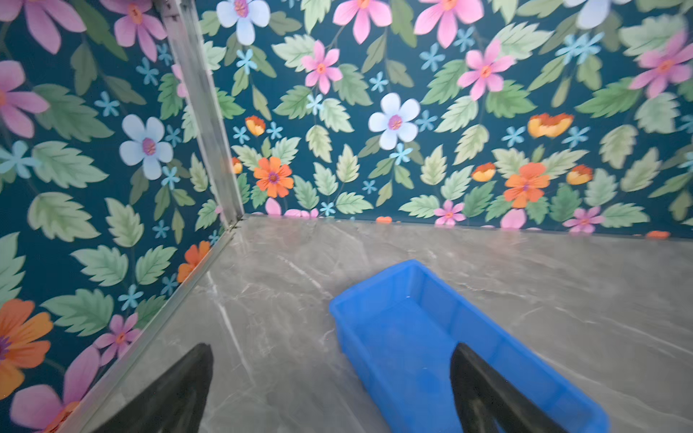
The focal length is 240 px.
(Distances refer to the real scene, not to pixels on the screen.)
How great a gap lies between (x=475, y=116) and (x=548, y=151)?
0.483ft

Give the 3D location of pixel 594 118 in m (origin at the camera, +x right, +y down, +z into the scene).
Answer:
(0.426, -0.152, 0.398)

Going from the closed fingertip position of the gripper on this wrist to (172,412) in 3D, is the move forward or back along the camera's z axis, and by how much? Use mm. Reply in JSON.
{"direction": "back", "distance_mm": 23}

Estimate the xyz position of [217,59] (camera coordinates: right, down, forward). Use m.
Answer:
(-0.212, -0.267, 0.435)

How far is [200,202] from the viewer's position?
474 mm

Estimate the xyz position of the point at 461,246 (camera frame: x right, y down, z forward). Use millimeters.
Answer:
(229, 49, 440)

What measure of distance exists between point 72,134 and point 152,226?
0.144 meters

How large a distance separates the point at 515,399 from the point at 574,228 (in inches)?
23.88

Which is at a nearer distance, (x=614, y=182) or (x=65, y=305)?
(x=65, y=305)

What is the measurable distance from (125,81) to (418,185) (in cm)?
49.5

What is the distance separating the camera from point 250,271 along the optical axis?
40.7cm

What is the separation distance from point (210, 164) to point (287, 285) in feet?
0.957

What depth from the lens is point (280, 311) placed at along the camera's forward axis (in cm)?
33.6

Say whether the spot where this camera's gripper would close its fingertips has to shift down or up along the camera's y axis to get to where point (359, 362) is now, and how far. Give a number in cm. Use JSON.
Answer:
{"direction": "down", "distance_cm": 8.7}

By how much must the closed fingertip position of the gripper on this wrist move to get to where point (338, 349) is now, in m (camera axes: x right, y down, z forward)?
(0.003, 0.097, 0.197)

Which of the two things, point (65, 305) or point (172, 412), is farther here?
point (65, 305)

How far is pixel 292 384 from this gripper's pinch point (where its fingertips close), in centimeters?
20.8

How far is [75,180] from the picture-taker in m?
0.274

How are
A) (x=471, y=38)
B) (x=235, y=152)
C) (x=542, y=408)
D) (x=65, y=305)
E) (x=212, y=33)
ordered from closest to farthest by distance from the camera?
(x=542, y=408) < (x=65, y=305) < (x=471, y=38) < (x=212, y=33) < (x=235, y=152)

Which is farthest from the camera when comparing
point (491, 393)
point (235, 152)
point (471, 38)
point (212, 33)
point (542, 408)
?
point (235, 152)

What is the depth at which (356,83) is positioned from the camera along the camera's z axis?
42.5cm

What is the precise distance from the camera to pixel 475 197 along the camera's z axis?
488mm

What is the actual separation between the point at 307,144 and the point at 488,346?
1.362 feet

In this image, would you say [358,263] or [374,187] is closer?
[358,263]

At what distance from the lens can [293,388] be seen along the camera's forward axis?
0.256 m

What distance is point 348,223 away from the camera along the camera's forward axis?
1.684 ft

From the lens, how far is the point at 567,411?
7.79 inches
